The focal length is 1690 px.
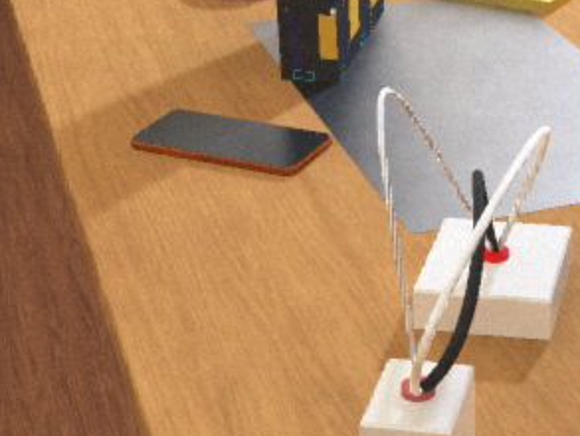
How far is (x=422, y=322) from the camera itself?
114.5 cm

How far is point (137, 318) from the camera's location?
1.191m

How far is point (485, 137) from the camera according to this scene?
4.691 feet

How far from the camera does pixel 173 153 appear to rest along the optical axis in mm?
1429

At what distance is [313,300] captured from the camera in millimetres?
1197

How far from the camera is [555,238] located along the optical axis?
1.188m
